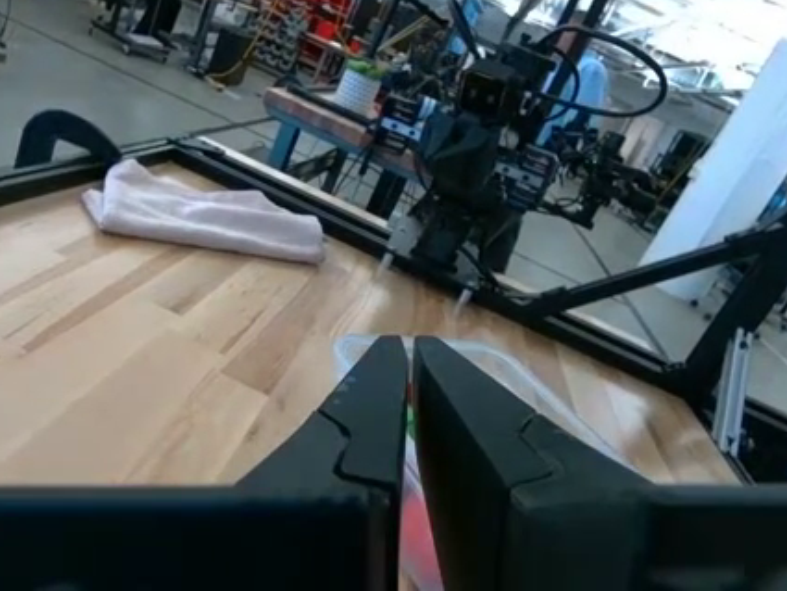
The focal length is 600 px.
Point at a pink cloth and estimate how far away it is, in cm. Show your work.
Pixel: (147, 208)
Endpoints: (87, 191), (321, 229)
Apparent size = sqrt((321 - 87)**2 + (229 - 191)**2) = 237 px
Actual size ~ 24.2 cm
Depth = focal length * actual size / apparent size = 600 * 24.2 / 237 = 61.3 cm
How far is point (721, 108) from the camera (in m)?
4.693
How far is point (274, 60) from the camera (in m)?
5.170
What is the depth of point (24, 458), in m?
0.296
